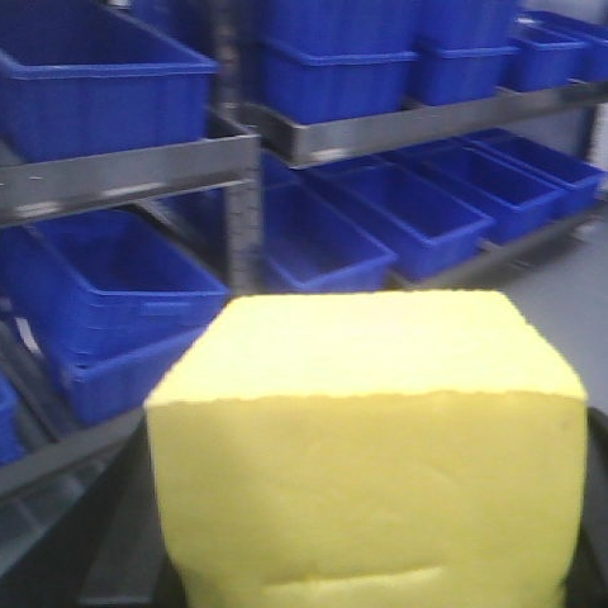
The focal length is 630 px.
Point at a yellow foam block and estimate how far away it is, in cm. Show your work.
Pixel: (367, 443)
Endpoints: (150, 449), (587, 449)
Apparent size = 587 - 150 = 437 px
True size ≈ 5.9 cm
Distance from the camera = focal length · true size / apparent size = 630 · 5.9 / 437 = 8.5 cm
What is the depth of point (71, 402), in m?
1.217
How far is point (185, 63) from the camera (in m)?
1.207
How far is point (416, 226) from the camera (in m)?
2.385
